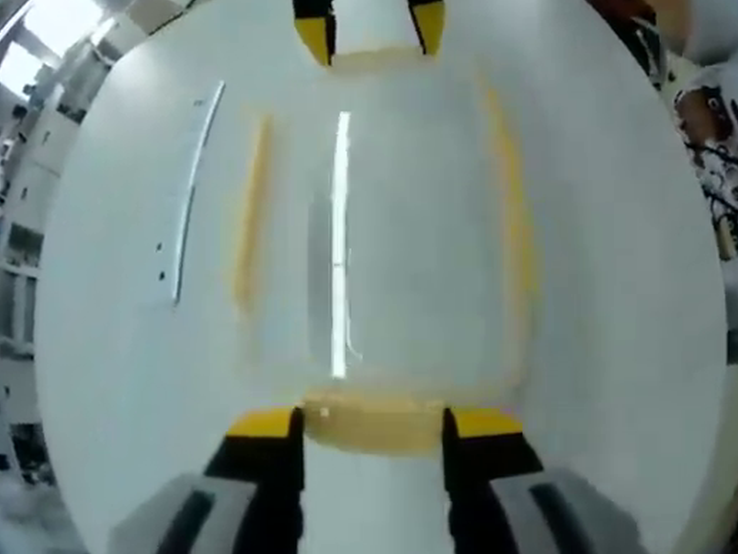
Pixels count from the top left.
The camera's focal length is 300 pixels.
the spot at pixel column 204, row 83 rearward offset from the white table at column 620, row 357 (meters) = 0.15
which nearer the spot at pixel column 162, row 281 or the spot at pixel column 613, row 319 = spot at pixel column 613, row 319
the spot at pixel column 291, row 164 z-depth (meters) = 0.25
